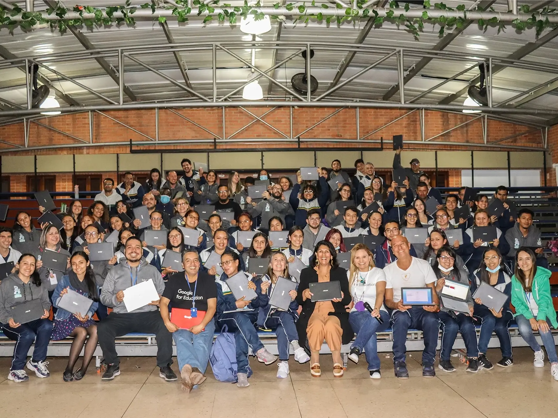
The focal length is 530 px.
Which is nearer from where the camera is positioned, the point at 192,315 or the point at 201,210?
the point at 192,315

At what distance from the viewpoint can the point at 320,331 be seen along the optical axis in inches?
195

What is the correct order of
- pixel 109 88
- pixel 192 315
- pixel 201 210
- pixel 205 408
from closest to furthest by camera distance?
pixel 205 408 → pixel 192 315 → pixel 201 210 → pixel 109 88

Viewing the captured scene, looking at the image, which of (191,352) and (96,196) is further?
(96,196)

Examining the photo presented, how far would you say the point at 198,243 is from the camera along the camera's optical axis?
654cm

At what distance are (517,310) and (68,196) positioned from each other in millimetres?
9981

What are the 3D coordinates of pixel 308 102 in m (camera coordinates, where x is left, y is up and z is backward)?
(-0.48, 1.72, -8.48)

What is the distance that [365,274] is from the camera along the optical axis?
529 centimetres

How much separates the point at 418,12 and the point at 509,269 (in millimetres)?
3352

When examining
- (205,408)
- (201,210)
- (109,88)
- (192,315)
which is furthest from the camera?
(109,88)

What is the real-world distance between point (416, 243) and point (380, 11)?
290cm

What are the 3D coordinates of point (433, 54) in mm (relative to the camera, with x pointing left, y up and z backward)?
(-2703, 2711, -9175)

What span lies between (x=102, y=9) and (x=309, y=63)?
336 cm

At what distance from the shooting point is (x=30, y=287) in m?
5.26

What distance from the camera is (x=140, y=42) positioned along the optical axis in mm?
9027

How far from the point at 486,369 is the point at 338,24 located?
14.8 feet

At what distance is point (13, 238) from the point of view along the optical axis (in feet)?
22.2

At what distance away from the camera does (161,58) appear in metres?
9.93

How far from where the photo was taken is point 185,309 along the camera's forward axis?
508cm

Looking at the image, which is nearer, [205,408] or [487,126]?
[205,408]

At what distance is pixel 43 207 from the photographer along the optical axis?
7813 millimetres

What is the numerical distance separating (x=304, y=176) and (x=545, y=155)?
876 centimetres

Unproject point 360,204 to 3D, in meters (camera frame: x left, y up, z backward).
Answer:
(-1.39, 0.08, -8.94)
